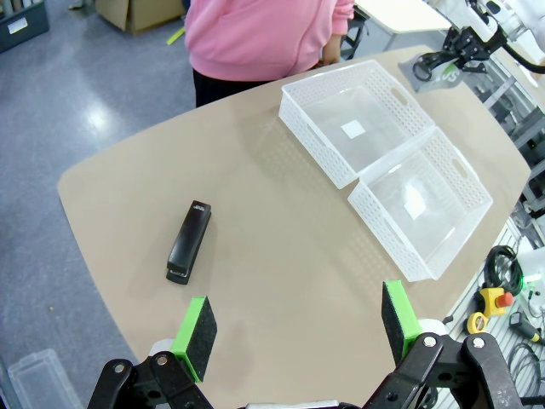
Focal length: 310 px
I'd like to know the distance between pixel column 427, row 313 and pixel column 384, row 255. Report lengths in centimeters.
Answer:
14.0 centimeters
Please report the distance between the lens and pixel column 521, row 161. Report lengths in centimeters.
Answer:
80.3 centimeters
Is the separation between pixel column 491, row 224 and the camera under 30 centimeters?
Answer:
no
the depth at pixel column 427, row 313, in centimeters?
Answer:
49.8 centimeters
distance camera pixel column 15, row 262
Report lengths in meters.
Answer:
1.086 meters
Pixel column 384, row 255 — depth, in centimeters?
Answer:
52.6 centimeters
